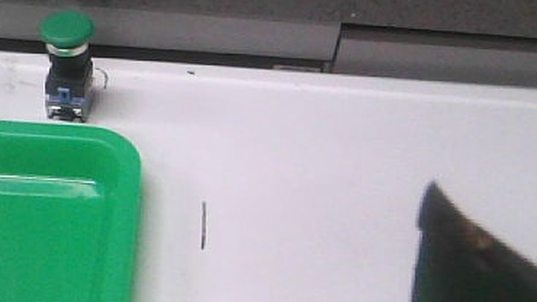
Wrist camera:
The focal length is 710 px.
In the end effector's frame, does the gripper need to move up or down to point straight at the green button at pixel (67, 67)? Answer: Shift down.
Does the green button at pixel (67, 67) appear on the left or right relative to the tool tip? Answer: Going by the photo, left.
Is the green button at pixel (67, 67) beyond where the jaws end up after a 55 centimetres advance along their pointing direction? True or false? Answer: false
